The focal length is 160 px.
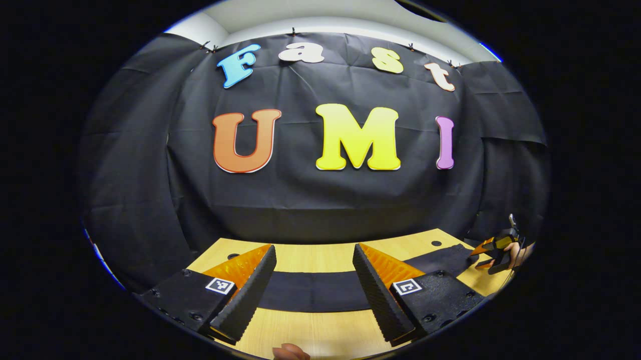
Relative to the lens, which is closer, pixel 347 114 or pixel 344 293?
pixel 344 293

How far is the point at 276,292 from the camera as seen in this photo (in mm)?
316

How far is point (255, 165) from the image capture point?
1.821ft

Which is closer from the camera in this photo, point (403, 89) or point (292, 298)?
point (292, 298)

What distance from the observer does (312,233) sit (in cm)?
60.4

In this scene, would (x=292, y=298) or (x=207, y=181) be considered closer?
(x=292, y=298)

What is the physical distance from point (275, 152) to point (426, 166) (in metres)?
0.626

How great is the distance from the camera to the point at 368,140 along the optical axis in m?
0.553

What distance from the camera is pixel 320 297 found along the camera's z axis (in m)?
0.307

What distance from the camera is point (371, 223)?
0.609m

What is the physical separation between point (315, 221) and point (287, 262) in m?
0.207

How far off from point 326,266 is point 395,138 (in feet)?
1.929

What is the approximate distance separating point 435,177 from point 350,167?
0.420 m

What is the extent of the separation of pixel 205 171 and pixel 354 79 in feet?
2.509

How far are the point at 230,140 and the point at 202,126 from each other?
0.201 m

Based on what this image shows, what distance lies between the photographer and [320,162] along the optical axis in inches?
22.04

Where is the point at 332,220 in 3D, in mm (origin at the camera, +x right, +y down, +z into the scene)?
(51, 159, 596)

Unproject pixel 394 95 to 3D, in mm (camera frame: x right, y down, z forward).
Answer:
(325, -431, 536)

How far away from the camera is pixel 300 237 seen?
605 millimetres

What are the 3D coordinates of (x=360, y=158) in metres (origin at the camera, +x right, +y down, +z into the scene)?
(0.151, -0.103, 0.562)

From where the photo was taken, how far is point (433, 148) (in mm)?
570

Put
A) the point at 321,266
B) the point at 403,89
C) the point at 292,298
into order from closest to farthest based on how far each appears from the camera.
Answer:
the point at 292,298 → the point at 321,266 → the point at 403,89

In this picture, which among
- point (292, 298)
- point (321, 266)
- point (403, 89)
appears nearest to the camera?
point (292, 298)
